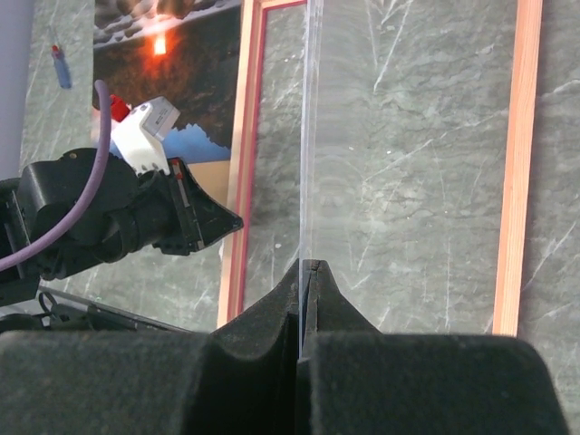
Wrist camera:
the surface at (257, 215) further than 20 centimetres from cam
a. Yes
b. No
a

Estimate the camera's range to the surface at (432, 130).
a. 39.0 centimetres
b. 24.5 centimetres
a

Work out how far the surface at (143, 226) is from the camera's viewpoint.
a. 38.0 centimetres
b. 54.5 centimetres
a

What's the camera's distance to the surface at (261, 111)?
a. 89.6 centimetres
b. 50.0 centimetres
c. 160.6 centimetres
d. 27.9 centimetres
b

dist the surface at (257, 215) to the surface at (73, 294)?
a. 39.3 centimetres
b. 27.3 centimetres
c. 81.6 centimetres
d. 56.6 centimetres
a

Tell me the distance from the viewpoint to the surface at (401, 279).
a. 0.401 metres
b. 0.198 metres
a

